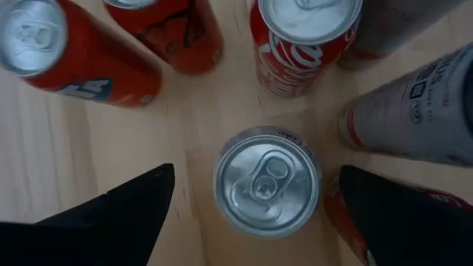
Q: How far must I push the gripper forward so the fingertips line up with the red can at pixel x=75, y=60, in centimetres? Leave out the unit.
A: 6.4
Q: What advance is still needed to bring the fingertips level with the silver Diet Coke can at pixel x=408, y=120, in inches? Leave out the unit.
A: 0.7
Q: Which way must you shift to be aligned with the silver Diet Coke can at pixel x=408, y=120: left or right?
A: right
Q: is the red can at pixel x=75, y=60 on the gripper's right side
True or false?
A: false
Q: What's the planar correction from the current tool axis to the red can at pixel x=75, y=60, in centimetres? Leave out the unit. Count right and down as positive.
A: [-11.6, -4.9]
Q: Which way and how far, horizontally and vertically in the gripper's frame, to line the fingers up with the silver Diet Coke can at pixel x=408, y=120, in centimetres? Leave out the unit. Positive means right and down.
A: [7.6, -2.1]
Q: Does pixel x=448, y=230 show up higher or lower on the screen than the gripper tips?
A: lower
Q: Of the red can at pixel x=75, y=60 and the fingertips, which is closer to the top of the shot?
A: the red can at pixel x=75, y=60
